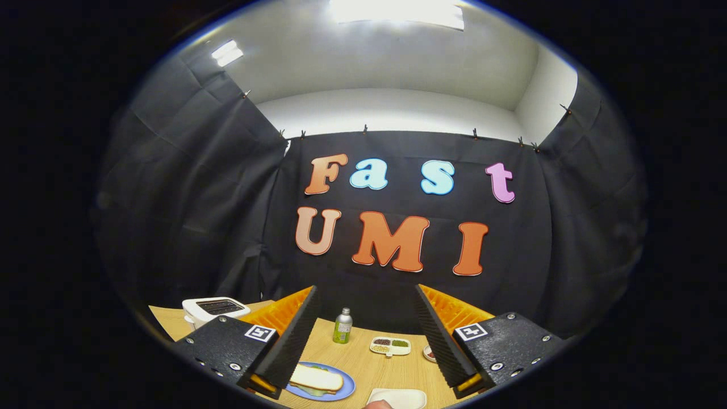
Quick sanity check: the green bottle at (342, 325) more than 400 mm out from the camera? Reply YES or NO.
YES.
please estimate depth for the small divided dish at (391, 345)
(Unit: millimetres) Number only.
547
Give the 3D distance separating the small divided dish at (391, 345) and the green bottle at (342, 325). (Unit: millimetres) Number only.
223
